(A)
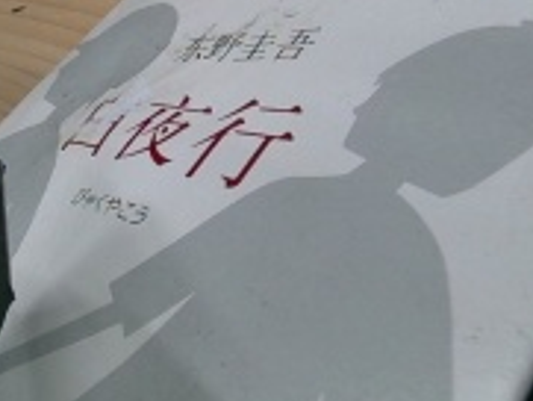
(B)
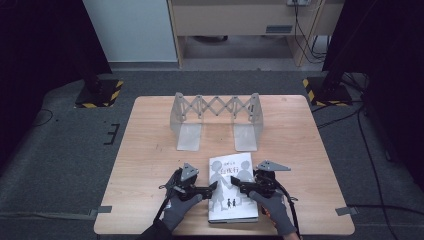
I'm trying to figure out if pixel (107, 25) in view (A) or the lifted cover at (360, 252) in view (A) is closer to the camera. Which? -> the lifted cover at (360, 252) in view (A)
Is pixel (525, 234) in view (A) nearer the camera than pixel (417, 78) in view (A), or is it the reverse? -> pixel (525, 234) in view (A)
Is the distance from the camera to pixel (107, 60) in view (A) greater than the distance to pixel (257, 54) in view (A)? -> yes
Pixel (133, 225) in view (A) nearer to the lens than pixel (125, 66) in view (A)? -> yes
